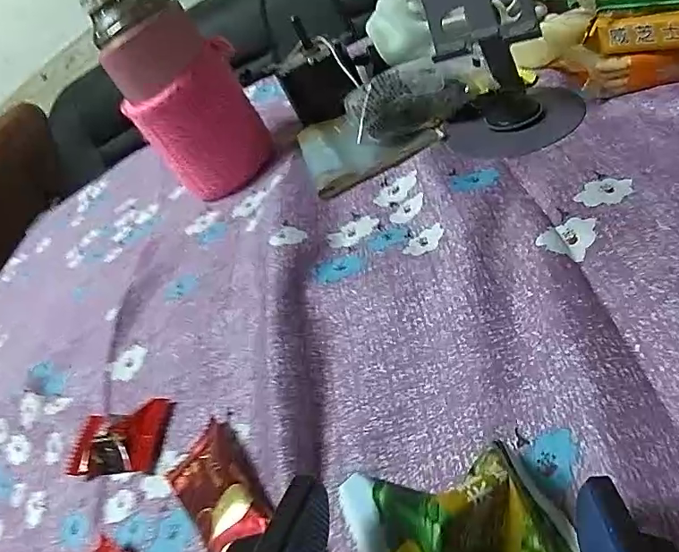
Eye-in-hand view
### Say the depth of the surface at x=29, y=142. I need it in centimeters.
158.5 cm.

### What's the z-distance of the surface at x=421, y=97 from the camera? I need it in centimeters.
30.8 cm.

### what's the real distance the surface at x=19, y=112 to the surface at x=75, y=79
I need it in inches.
10.5 in.

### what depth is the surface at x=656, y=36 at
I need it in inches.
9.1 in.

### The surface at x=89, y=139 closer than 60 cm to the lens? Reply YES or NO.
NO.

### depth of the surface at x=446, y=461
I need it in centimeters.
15.8 cm.

